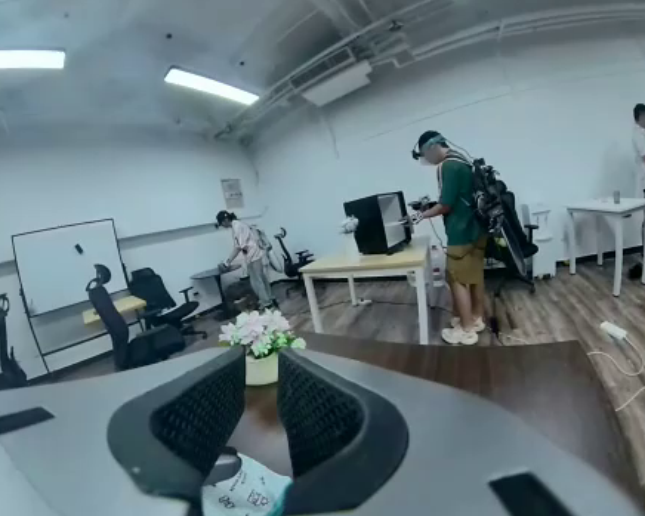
Please determine how far apart point 253,328 and point 159,73 are.
[A] 3.22 m
[B] 5.96 m
Answer:
A
Please determine how far apart point 90,342 and point 90,218 are.
[A] 0.73 m
[B] 1.56 m
Answer:
B
Please determine how far apart point 326,79 and point 354,150 are.
[A] 0.52 m
[B] 2.40 m
[C] 0.24 m
[D] 1.11 m
Answer:
D
How much more remote from the camera is point 90,342 than point 454,349?
[A] 1.57 m
[B] 1.09 m
[C] 2.25 m
[D] 3.22 m
Answer:
B
What's the range from the camera to point 354,150?
[A] 2.00 m
[B] 3.25 m
Answer:
B
How much distance separates the camera from point 90,218?
[A] 1.76 m
[B] 2.66 m
Answer:
A
